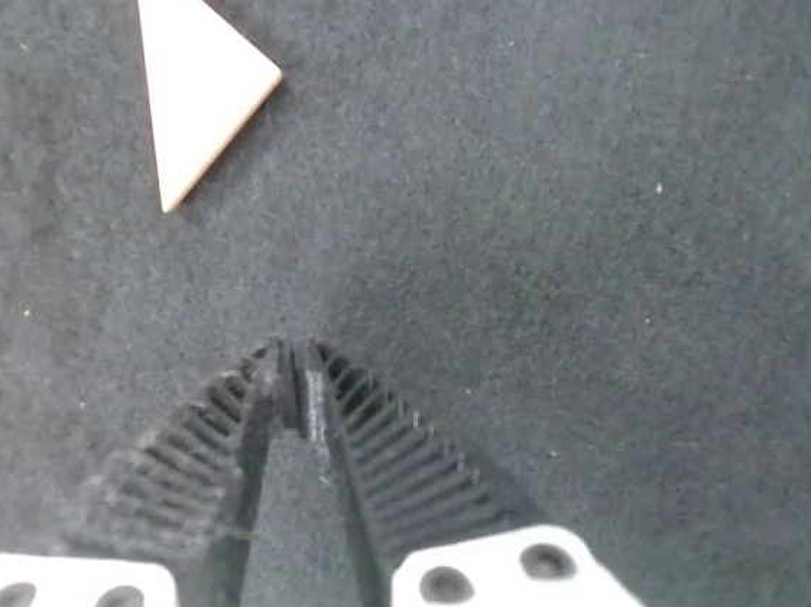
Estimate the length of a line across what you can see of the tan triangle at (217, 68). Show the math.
True size ≈ 2.3 cm
Edges: (147, 77), (273, 62)
Size in the image = √((273 - 147)² + (77 - 62)²) = 127 px
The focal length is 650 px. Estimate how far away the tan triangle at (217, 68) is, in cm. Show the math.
Depth = focal length × true size / size in the image = 650 × 2.3 / 127 = 11.8 cm
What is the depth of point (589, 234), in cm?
13.6
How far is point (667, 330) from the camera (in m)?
0.14
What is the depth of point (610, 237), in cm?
13.6
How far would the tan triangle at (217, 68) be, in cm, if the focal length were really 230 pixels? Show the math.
Depth = focal length × true size / size in the image = 230 × 2.3 / 127 = 4.2 cm
